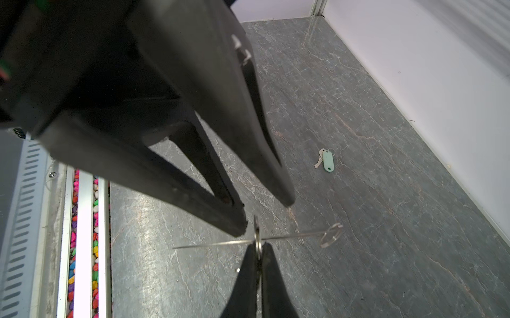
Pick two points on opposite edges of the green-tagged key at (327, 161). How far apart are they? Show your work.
True span: about 4.6 cm
Edge pixels: (326, 150), (329, 171)
Apparent span = sqrt((329 - 326)^2 + (171 - 150)^2) = 21 px
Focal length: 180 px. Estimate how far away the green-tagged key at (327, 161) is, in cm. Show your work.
Depth = focal length * true span / apparent span = 180 * 4.6 / 21 = 39.4 cm
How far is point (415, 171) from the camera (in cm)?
41.2
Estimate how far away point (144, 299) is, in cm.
25.8
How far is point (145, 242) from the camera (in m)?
0.289
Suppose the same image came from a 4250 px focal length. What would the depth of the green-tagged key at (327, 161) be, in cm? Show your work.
Depth = focal length * true span / apparent span = 4250 * 4.6 / 21 = 931.0 cm
